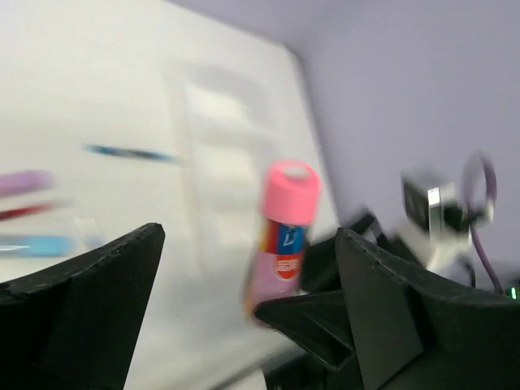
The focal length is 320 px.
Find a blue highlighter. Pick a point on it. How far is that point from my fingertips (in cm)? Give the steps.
Where the fingertips would meet: at (247, 233), depth ≈ 14.9 cm
Blue highlighter: at (13, 245), depth ≈ 35.3 cm
Forward = object depth − fingertip depth = 35.3 − 14.9 = 20.4 cm
Right of the fingertips ≈ -27.0 cm
Down from the fingertips ≈ 3.7 cm
Straight-line distance = √(forward² + right² + down²) = √(20.4² + (-27.0)² + 3.7²) = 34.0 cm
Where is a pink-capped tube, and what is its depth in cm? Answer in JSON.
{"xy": [293, 184], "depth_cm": 23.6}
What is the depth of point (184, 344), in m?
0.46
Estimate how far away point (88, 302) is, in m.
0.09
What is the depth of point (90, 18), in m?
0.49
